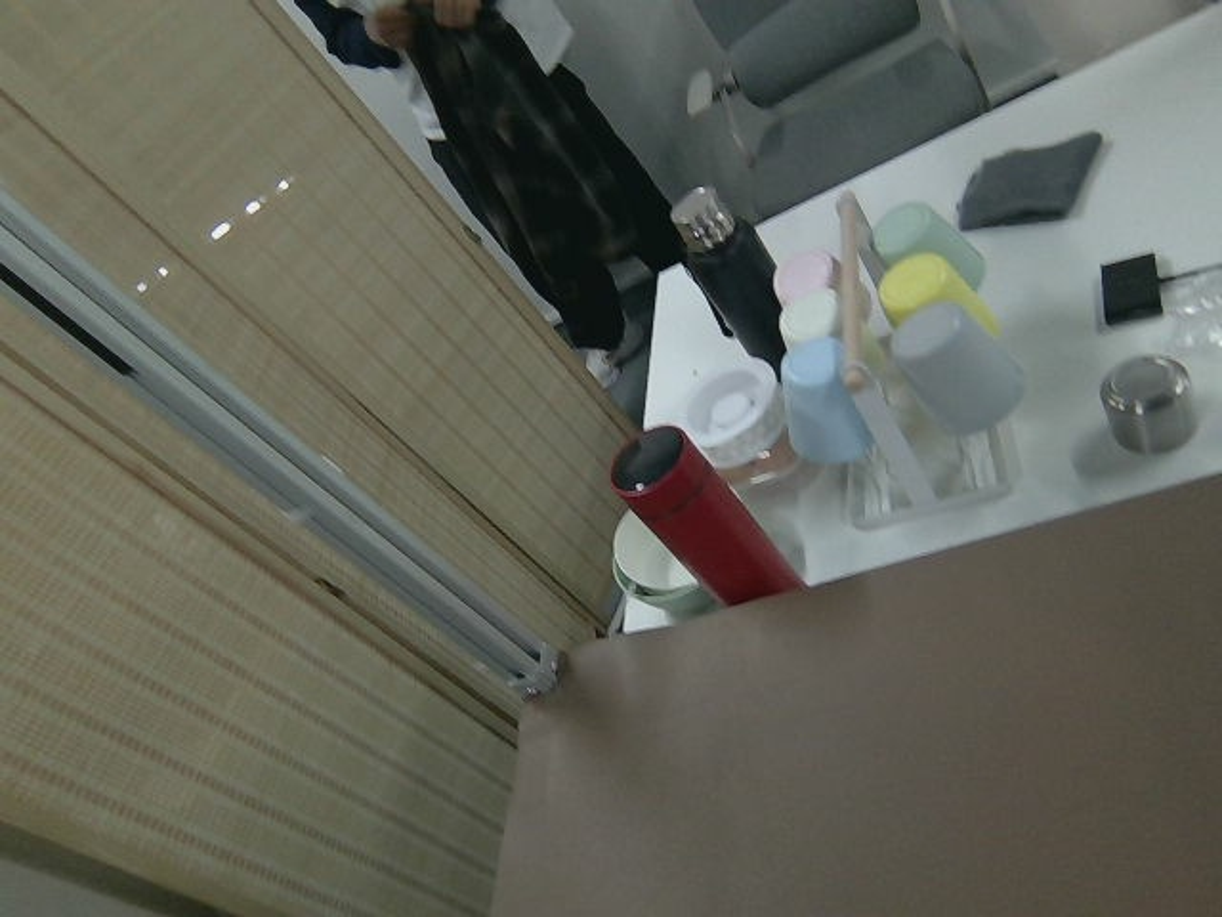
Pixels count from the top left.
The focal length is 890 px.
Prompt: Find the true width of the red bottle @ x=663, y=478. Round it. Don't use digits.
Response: Seven centimetres.

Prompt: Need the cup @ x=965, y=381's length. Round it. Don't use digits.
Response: Eleven centimetres.

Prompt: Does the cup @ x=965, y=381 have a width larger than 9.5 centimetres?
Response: No.

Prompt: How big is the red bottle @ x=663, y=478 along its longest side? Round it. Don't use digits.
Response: Sixteen centimetres.

